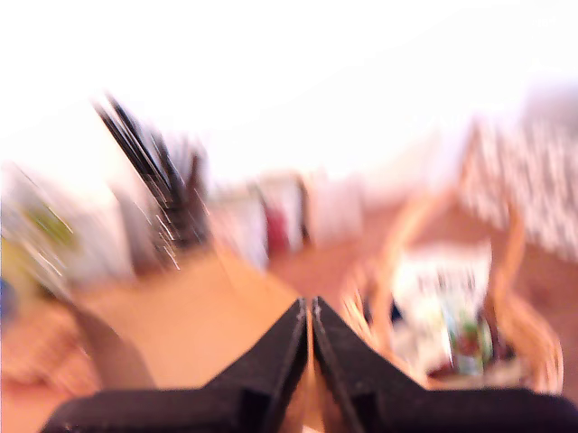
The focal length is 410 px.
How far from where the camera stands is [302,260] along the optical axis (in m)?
0.649

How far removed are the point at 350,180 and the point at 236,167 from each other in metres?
0.210

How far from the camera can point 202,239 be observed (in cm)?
62.9

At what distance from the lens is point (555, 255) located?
66.0 cm

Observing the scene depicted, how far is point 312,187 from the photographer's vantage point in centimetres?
71.5

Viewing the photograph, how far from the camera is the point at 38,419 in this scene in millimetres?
410

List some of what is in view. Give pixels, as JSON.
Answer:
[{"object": "basket", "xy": [469, 324]}]

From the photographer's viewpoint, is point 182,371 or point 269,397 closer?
point 269,397

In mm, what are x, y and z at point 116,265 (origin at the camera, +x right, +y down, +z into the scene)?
(-271, 67, 623)

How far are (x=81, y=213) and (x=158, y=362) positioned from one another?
0.278m

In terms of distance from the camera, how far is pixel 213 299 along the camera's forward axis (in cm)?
50.5

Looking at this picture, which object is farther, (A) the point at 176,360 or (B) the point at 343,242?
(B) the point at 343,242

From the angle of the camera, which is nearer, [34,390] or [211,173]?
[34,390]

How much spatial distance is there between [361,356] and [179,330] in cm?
40.6

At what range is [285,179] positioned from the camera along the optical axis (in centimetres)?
68.4

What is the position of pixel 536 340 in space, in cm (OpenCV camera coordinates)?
(21.8, 10.8, 37.1)

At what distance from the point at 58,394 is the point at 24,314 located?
0.121 m

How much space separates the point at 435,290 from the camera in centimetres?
47.0
